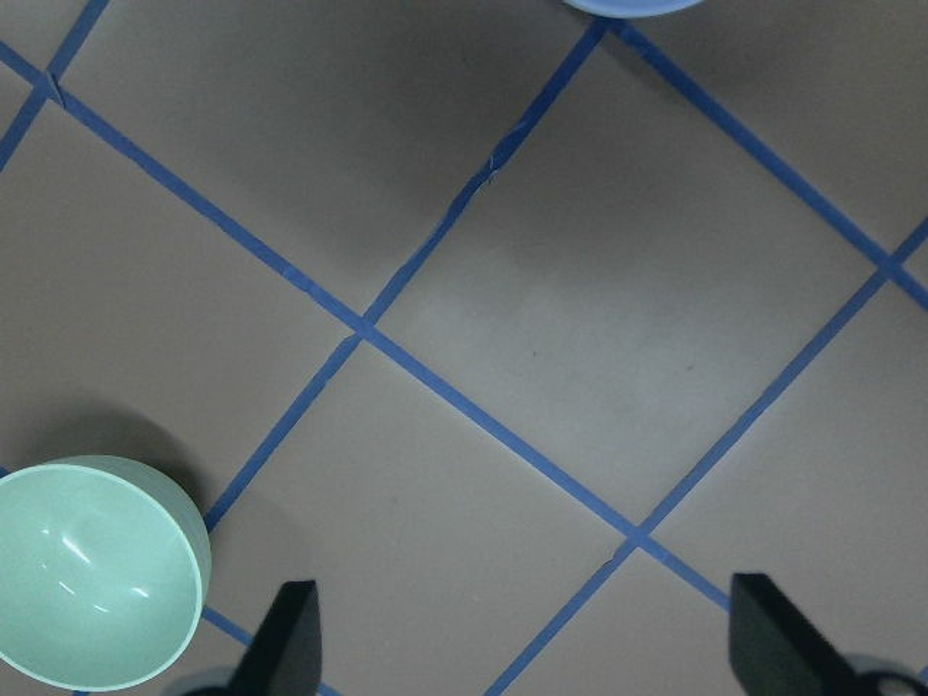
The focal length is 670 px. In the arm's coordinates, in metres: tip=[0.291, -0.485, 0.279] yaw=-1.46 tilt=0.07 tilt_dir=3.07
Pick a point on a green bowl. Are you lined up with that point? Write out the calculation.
Green bowl: at (105, 543)
Spot straight below the gripper: (495, 360)
Gap right in the picture ≈ -0.266 m
Gap up in the picture ≈ -0.118 m
Picture right, in the arm's axes = (cos(yaw), sin(yaw)) = (cos(-1.46), sin(-1.46)) = (0.111, -0.994)
Picture up, in the arm's axes = (-sin(yaw), cos(yaw)) = (0.994, 0.111)
Move = gap right × picture right + gap up × picture up = -0.266 × (0.111, -0.994) + (-0.118) × (0.994, 0.111) = (-0.147, 0.251) m
New position = tip + move = (0.291, -0.485) + (-0.147, 0.251) = (0.144, -0.234) m
Distance to move = √((-0.147)² + 0.251²) = 0.291 m
Lined up (within 0.02 m)? 0.291 ≥ 0.02, so no
